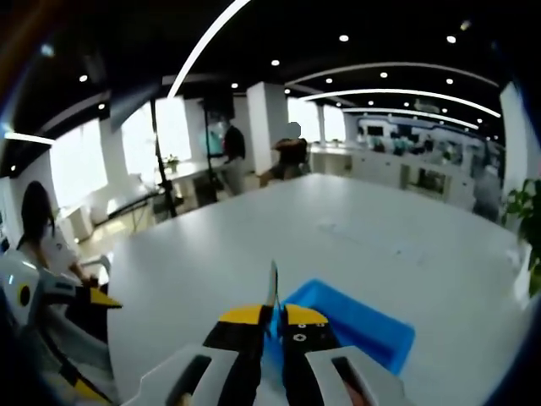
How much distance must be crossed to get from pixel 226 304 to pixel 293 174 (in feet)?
7.161

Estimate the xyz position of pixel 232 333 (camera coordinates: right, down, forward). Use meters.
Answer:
(-0.018, 0.052, 0.065)

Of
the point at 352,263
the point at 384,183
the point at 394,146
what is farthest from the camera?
the point at 394,146

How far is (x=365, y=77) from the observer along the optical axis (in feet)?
8.833

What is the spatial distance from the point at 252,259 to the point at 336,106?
5.867 meters

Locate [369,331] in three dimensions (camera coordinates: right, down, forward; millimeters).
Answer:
(129, 155, 176)

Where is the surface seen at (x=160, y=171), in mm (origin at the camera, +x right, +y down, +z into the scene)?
(-576, -225, 766)

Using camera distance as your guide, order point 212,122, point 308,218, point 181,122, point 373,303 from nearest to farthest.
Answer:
point 373,303 < point 308,218 < point 212,122 < point 181,122

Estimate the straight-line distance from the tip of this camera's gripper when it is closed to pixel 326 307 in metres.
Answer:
0.145

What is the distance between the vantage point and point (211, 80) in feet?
9.169

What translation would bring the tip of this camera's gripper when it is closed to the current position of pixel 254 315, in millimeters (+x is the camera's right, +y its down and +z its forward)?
(-14, -9, -41)

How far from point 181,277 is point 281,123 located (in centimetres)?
391.8

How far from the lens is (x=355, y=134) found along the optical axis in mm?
4685

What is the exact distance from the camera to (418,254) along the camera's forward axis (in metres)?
0.314

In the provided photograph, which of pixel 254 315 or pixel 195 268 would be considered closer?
pixel 254 315

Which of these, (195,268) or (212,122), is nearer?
(195,268)

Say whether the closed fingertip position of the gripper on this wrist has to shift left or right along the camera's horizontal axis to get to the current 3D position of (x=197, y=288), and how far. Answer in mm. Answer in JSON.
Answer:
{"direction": "left", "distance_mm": 149}

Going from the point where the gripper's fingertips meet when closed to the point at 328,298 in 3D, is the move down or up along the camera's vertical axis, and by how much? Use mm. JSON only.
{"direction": "down", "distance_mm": 53}

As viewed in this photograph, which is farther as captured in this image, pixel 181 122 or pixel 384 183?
pixel 181 122

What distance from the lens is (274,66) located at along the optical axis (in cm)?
251.6

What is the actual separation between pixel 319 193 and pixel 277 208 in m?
0.232

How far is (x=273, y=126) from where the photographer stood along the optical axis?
346.8 cm

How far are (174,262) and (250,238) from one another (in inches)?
8.09

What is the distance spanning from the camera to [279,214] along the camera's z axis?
58.9 cm

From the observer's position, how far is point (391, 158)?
1.985m

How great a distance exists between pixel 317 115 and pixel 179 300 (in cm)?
560.0

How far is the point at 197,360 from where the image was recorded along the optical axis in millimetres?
44
